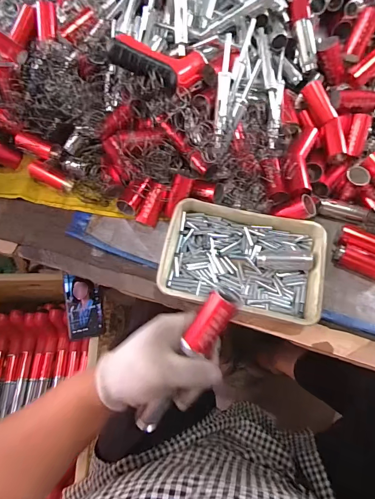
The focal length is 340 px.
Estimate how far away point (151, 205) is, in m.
0.466
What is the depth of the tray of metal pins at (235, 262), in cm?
44.7
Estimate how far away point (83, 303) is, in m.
0.710
